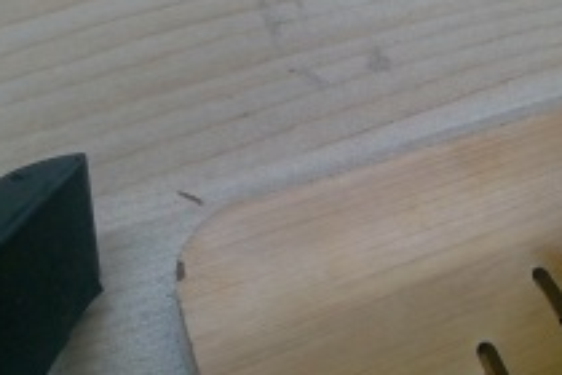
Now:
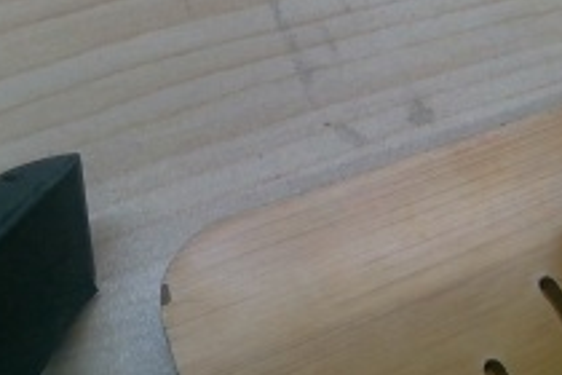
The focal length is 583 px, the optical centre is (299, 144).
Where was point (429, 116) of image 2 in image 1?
[386, 64]
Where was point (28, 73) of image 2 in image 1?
[19, 24]
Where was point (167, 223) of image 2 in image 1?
[144, 153]
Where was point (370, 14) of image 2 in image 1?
out of view
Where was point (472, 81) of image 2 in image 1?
[427, 34]
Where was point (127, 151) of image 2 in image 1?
[108, 91]
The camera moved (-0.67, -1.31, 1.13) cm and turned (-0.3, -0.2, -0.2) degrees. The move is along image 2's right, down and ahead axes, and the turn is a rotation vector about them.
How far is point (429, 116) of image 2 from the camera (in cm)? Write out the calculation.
Match in image 1: (386, 64)
Lens distortion: small
With the camera's turn undone = (386, 64) rotated by (0.3, 0.2, 0.2) degrees = (388, 61)
Parallax in y = 61 - 116 = -55 px
Pixels from centre = 61 - 144 = -83 px
Depth = (focal length · move down - pixels from centre · move ahead) / parallax = (583 · (-1.31) - (-83) · 1.13) / (-55) = (-763.73 - (-93.79)) / (-55) = -669.94 / (-55) = 12.2 cm
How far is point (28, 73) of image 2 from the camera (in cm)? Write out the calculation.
Match in image 1: (19, 24)
Lens distortion: small
With the camera's turn undone = (19, 24) rotated by (0.3, 0.2, 0.2) degrees = (22, 20)
Parallax in y = 20 - 73 = -53 px
Pixels from centre = 20 - 144 = -124 px
Depth = (focal length · move down - pixels from centre · move ahead) / parallax = (583 · (-1.31) - (-124) · 1.13) / (-53) = (-763.73 - (-140.12)) / (-53) = -623.61 / (-53) = 11.8 cm
